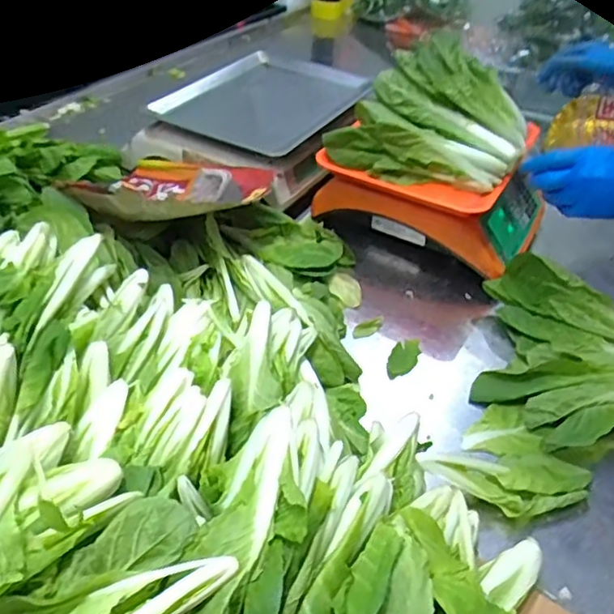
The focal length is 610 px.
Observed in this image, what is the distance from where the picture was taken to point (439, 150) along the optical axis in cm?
72.5

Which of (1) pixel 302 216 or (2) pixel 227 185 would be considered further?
(1) pixel 302 216

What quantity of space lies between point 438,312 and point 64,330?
0.42 metres

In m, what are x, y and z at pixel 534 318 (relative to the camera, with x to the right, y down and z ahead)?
(0.262, 0.014, 0.709)

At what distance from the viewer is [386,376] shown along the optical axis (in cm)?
66.9

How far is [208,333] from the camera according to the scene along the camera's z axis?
1.991 feet

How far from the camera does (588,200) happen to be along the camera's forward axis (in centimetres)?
60.8

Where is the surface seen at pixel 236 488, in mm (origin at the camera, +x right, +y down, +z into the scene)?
(-56, 142, 481)

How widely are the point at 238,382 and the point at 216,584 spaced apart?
193 mm

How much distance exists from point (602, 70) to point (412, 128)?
29.3 cm

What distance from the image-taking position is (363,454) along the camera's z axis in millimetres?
580

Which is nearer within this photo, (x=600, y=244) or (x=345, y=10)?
(x=600, y=244)

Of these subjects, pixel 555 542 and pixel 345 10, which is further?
pixel 345 10

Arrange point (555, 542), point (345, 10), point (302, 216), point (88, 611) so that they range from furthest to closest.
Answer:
point (345, 10) → point (302, 216) → point (555, 542) → point (88, 611)

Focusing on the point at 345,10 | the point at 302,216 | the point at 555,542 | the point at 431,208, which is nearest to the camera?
the point at 555,542

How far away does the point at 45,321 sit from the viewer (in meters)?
0.56

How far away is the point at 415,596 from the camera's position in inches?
17.11

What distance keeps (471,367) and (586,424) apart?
133 millimetres

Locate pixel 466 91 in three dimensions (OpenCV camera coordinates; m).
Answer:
(0.192, -0.259, 0.740)

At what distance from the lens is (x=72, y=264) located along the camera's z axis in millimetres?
584

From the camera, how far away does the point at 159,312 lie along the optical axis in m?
0.60

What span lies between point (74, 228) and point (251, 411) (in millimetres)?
282

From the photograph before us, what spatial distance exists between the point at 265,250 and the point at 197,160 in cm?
18.9
